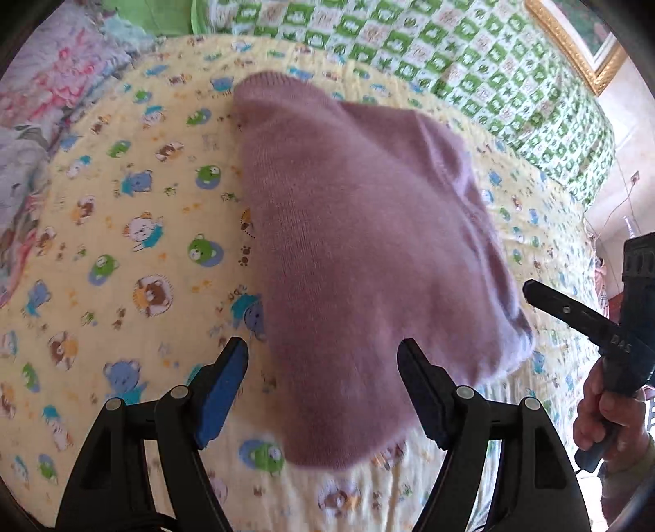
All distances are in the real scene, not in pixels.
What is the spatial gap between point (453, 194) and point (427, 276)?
0.118 m

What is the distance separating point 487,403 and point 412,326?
0.076m

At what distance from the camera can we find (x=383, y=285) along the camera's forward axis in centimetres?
12.9

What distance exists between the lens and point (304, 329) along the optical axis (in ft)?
0.388

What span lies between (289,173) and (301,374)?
11.1cm

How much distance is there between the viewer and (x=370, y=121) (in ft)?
0.704

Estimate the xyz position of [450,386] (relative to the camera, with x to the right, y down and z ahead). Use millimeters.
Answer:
(47, 40, 77)

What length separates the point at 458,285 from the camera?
15.1 centimetres

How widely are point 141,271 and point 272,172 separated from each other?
0.116 m

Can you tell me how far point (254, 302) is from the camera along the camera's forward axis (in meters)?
0.170

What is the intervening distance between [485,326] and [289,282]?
0.466ft

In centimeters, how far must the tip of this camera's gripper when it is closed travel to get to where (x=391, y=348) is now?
3.9

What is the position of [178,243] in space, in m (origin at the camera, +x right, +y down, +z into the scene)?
(-0.106, -0.023, 0.166)

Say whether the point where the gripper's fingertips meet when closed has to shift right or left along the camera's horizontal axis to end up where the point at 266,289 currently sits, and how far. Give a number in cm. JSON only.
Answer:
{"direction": "left", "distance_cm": 2.8}

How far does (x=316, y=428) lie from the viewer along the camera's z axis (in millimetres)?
111

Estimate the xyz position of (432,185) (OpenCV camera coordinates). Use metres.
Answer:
(0.097, -0.079, 0.200)

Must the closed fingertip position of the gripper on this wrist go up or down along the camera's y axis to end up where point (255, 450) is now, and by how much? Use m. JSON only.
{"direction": "down", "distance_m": 0.075}

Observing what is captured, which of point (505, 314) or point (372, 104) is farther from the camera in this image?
point (372, 104)

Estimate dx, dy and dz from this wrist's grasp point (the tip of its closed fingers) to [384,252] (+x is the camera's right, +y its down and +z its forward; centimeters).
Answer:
(3.3, -4.7, 0.1)

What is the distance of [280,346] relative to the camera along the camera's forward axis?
0.121 metres

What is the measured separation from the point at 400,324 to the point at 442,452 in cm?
13.8

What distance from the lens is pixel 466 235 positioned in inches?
7.09

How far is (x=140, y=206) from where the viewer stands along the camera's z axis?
164mm

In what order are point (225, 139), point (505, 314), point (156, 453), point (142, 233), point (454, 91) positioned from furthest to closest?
1. point (454, 91)
2. point (225, 139)
3. point (505, 314)
4. point (142, 233)
5. point (156, 453)

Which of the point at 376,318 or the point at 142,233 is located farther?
the point at 142,233

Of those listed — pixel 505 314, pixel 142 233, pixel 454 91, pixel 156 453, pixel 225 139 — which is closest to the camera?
pixel 156 453

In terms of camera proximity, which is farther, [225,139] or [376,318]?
[225,139]
